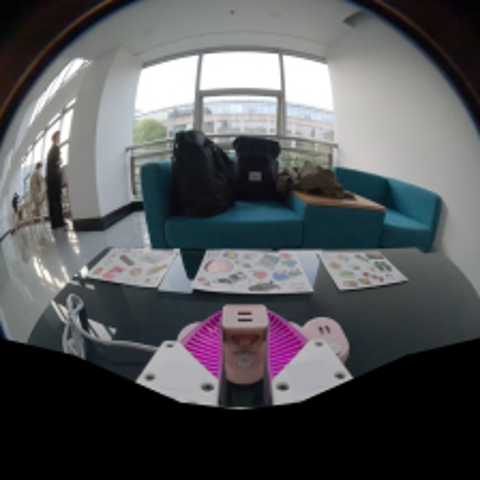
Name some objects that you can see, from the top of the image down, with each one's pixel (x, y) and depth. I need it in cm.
1. black backpack: [256, 163]; 105.8 cm
2. black backpack: [202, 174]; 72.0 cm
3. brown bag: [311, 178]; 78.3 cm
4. teal sofa: [290, 223]; 74.9 cm
5. white sticker sheet: [129, 266]; 36.9 cm
6. white sticker sheet: [369, 268]; 35.3 cm
7. white sticker sheet: [219, 271]; 36.7 cm
8. pink power strip: [202, 339]; 10.4 cm

